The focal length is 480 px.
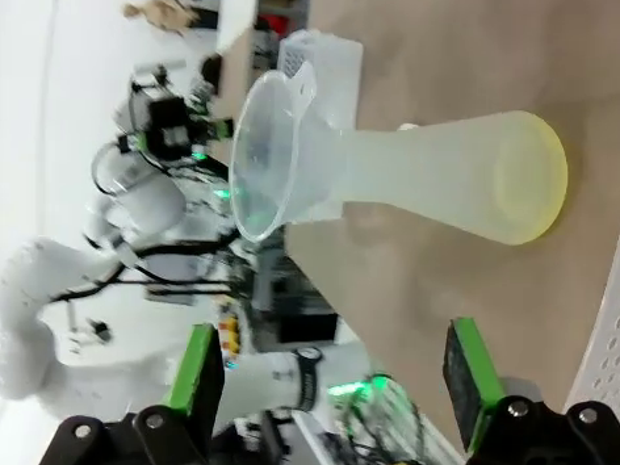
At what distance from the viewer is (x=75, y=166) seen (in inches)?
154.86

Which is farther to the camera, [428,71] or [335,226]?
[335,226]

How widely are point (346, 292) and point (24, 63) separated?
409.7 cm

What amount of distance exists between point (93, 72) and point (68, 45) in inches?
13.78

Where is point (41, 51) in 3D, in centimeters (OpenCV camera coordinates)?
(-237.3, -155.7, 351.5)

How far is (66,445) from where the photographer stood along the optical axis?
0.089 meters

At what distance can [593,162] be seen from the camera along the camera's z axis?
28.8cm

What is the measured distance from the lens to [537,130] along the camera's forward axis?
0.314m

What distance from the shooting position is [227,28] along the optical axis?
2.117 meters

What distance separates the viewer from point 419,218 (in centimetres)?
51.1

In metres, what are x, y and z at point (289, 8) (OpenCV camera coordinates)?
(-0.187, -1.988, 3.918)

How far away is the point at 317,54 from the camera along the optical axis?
0.628 metres

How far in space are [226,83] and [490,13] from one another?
1.838 meters

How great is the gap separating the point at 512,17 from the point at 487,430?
37.6 centimetres

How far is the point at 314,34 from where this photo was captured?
2.085 feet

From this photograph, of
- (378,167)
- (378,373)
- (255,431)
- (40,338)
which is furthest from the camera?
(255,431)

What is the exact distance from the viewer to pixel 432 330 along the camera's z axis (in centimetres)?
48.1

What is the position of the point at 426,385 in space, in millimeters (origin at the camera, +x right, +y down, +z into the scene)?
(125, 166, 487)

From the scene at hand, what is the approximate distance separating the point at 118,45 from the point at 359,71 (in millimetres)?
3848

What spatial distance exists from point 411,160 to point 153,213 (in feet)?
1.841

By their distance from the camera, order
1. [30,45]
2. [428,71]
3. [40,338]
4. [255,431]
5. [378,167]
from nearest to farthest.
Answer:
1. [378,167]
2. [428,71]
3. [40,338]
4. [255,431]
5. [30,45]

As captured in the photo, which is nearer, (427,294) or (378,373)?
(427,294)
